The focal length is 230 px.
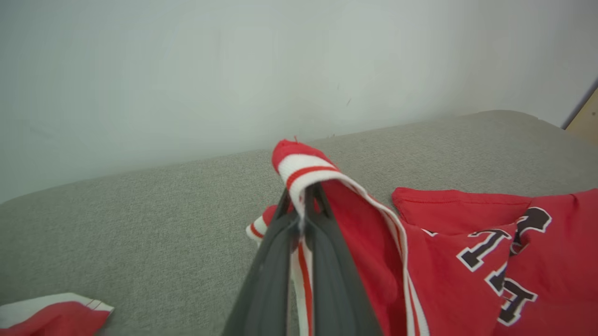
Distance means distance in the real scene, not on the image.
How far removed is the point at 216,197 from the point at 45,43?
315 mm

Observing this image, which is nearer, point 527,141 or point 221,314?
point 221,314

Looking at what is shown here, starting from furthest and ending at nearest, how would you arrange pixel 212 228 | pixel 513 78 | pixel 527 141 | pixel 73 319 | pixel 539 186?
pixel 513 78, pixel 527 141, pixel 539 186, pixel 212 228, pixel 73 319

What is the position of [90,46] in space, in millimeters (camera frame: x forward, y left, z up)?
(300, 283, 159)

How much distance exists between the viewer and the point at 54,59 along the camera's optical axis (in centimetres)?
29.2

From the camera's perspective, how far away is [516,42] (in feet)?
1.924

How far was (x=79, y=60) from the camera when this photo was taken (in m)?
0.304

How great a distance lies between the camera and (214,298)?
0.535 ft

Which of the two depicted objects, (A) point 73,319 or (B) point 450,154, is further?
(B) point 450,154

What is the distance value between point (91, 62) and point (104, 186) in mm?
186

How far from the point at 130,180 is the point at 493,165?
0.486 metres

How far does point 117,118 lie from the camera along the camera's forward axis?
0.361 metres

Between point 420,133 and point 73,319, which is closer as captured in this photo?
point 73,319

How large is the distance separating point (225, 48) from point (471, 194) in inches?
15.65

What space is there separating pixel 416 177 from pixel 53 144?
0.543 metres

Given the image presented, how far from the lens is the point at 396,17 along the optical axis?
17.12 inches

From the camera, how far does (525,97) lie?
0.742 m

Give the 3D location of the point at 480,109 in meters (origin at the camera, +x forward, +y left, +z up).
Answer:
(0.689, -0.572, 0.161)

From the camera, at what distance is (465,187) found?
27.1 centimetres

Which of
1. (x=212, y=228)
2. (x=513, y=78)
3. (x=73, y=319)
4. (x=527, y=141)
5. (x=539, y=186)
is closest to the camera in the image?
(x=73, y=319)

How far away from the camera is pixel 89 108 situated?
0.339m

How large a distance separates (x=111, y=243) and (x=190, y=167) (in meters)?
0.123

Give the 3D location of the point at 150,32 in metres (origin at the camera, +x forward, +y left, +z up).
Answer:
(0.317, 0.207, 0.184)
